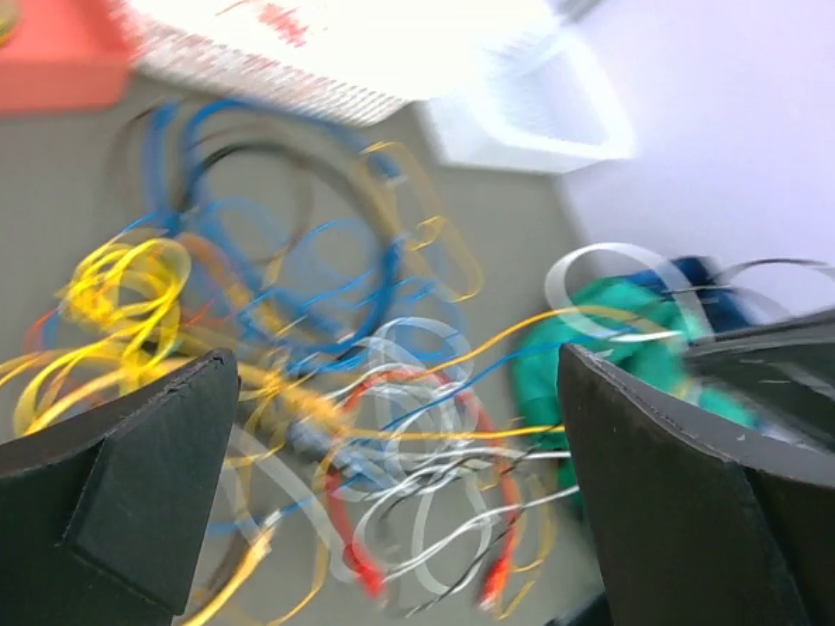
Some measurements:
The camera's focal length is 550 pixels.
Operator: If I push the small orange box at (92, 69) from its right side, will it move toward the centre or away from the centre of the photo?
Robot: Away from the centre
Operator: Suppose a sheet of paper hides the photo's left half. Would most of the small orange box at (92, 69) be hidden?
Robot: Yes
